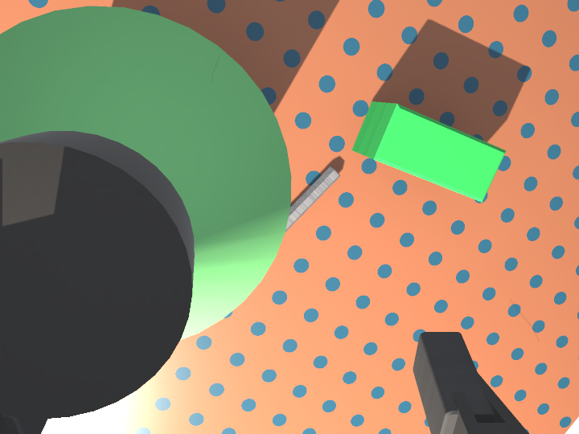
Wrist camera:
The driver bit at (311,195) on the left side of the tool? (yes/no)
no
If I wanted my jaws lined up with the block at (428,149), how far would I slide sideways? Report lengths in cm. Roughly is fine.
right 7 centimetres
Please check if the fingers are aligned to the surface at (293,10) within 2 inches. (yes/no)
no
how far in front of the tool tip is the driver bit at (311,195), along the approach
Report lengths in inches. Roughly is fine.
4 inches
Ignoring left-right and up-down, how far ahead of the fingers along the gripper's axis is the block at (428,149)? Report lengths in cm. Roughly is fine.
9 centimetres
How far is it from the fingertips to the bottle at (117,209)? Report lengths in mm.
81 millimetres
